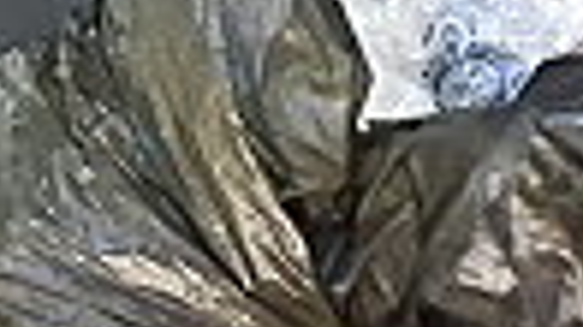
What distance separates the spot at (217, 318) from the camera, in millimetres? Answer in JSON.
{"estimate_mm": 126}
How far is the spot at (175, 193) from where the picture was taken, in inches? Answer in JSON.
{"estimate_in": 5.1}
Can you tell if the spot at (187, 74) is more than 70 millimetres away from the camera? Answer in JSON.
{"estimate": true}
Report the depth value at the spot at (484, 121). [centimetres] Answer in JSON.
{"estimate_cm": 12.6}
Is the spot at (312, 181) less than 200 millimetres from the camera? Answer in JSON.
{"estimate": true}
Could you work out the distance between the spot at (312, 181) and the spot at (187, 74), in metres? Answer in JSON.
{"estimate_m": 0.040}
